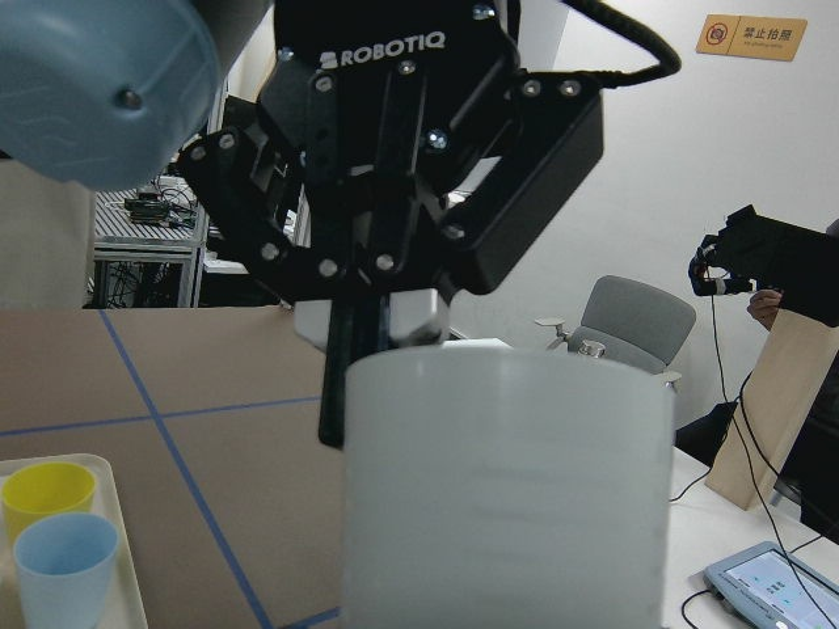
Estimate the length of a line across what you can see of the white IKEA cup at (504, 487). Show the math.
True size ~ 6.7 cm
Endpoints: (347, 484), (668, 492)
Size in the image = sqrt((668 - 347)**2 + (492 - 484)**2) = 321 px
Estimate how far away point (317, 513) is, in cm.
73.5
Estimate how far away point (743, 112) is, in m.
2.384
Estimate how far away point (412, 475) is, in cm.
11.7
